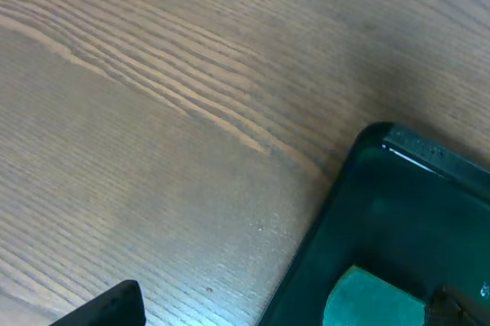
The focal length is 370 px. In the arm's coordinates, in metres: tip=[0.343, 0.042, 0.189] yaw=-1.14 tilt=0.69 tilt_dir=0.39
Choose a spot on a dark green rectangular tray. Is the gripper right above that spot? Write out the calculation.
Dark green rectangular tray: pixel (452, 228)
Going straight down, the gripper lands at: (276, 273)
Gap right in the picture ≈ 0.143 m
Gap up in the picture ≈ 0.036 m
Picture right, in the arm's axes = (cos(yaw), sin(yaw)) = (cos(-1.14), sin(-1.14)) = (0.418, -0.909)
Picture up, in the arm's axes = (-sin(yaw), cos(yaw)) = (0.909, 0.418)
Move = gap right × picture right + gap up × picture up = 0.143 × (0.418, -0.909) + 0.036 × (0.909, 0.418) = (0.092, -0.115) m
New position = tip + move = (0.343, 0.042) + (0.092, -0.115) = (0.435, -0.073) m
Length of the move = √(0.092² + (-0.115)²) = 0.147 m
Lined up (within 0.02 m)? 0.147 ≥ 0.02, so no
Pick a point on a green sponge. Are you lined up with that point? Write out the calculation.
Green sponge: pixel (373, 324)
Going straight down, the gripper lands at: (276, 273)
Gap right in the picture ≈ 0.069 m
Gap up in the picture ≈ -0.033 m
Picture right, in the arm's axes = (cos(yaw), sin(yaw)) = (cos(-1.14), sin(-1.14)) = (0.418, -0.909)
Picture up, in the arm's axes = (-sin(yaw), cos(yaw)) = (0.909, 0.418)
Move = gap right × picture right + gap up × picture up = 0.069 × (0.418, -0.909) + (-0.033) × (0.909, 0.418) = (-0.001, -0.077) m
New position = tip + move = (0.343, 0.042) + (-0.001, -0.077) = (0.342, -0.035) m
Length of the move = √((-0.001)² + (-0.077)²) = 0.077 m
Lined up (within 0.02 m)? 0.077 ≥ 0.02, so no
